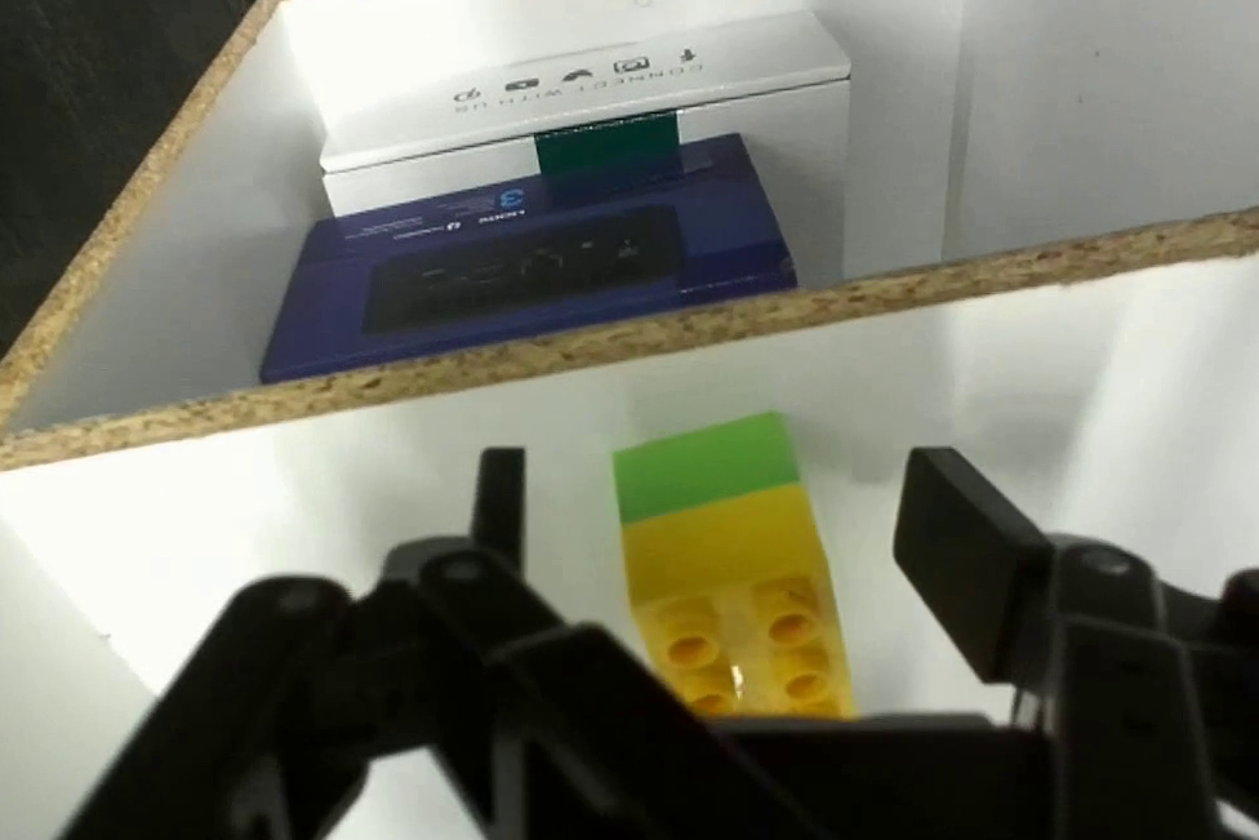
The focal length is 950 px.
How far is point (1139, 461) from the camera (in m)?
0.175
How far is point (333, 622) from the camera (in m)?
0.109
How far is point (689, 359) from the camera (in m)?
0.158
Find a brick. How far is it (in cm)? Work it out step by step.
Location: (717, 549)
Opposite edges: (628, 599), (827, 560)
Size in the image = √((827 − 628)² + (599 − 560)²) = 203 px
True size ≈ 3.1 cm
Depth = focal length × true size / size in the image = 950 × 3.1 / 203 = 14.5 cm
